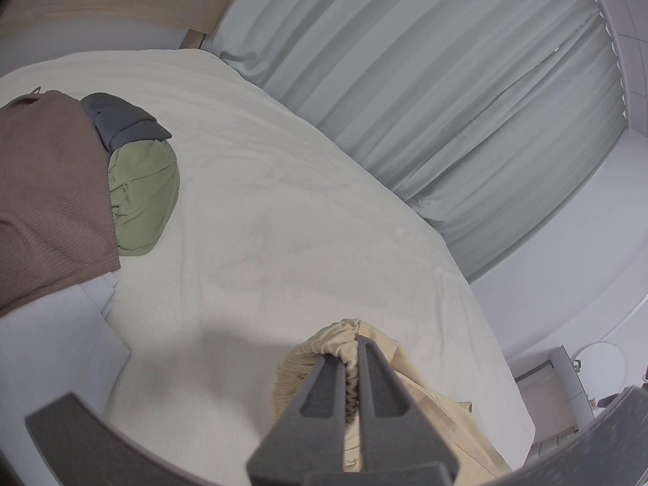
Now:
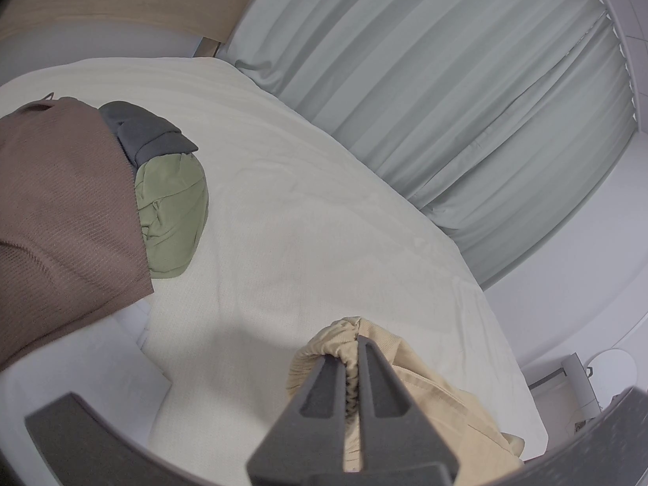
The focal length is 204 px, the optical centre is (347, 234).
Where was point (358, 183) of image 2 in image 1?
[339, 172]
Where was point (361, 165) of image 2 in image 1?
[345, 156]
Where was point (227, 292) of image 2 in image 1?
[191, 270]
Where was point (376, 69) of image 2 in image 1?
[361, 60]
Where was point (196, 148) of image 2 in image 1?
[169, 136]
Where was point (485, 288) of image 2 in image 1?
[471, 280]
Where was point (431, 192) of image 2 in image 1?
[416, 184]
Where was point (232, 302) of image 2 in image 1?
[195, 280]
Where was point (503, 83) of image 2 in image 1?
[490, 76]
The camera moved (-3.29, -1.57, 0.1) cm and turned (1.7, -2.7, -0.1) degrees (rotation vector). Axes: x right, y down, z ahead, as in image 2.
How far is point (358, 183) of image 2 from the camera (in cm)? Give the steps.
Match in image 1: (339, 172)
Lens distortion: small
Without the rotation = (339, 172) rotated by (-1.7, 2.7, 0.1) degrees = (349, 179)
Shift in x = 349 - 358 = -9 px, too small to triangulate
Depth by eye ≈ 74.4 cm
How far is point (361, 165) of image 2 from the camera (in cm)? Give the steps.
Match in image 1: (345, 156)
Lens distortion: small
Without the rotation = (345, 156) rotated by (-1.7, 2.7, 0.1) degrees = (355, 163)
Shift in x = 355 - 361 = -6 px, too small to triangulate
Depth by eye ≈ 103.8 cm
